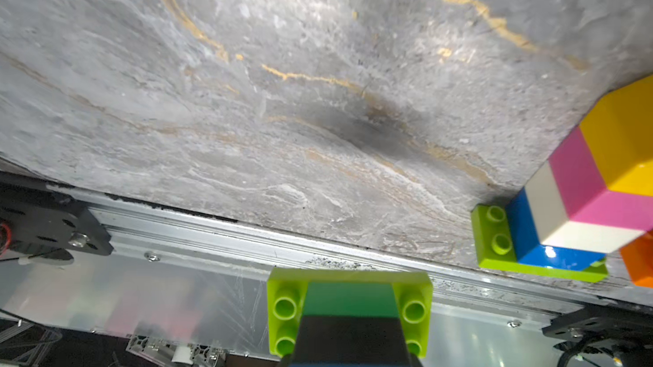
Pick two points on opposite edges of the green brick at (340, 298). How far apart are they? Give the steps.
Actual size ≈ 2.9 cm
Edges: (305, 298), (395, 300)
Size in the image = √((395 − 305)² + (300 − 298)²) = 90 px
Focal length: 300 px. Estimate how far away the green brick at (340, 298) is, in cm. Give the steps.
Depth = focal length × actual size ÷ size in the image = 300 × 2.9 ÷ 90 = 9.7 cm
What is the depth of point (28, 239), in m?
0.237
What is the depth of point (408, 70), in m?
0.110
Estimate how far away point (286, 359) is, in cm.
8.2
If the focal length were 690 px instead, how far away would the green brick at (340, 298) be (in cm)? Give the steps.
Depth = focal length × actual size ÷ size in the image = 690 × 2.9 ÷ 90 = 22.2 cm
